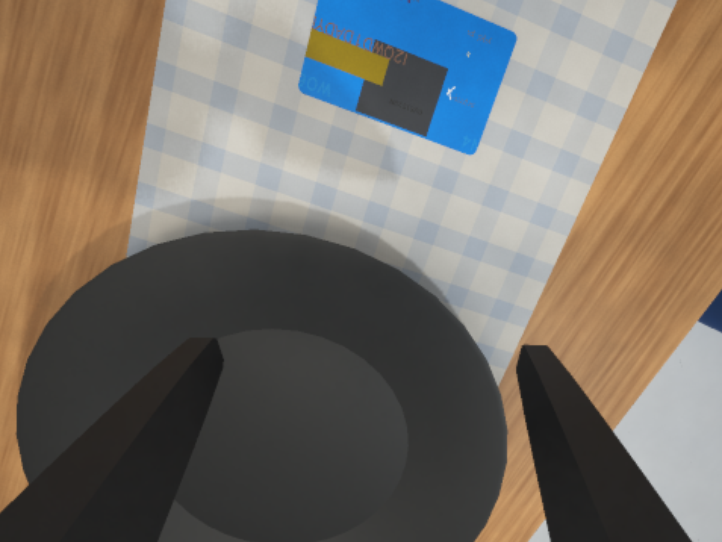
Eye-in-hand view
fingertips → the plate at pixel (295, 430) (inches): 5.2
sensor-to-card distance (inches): 7.3
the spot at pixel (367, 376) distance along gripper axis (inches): 2.5
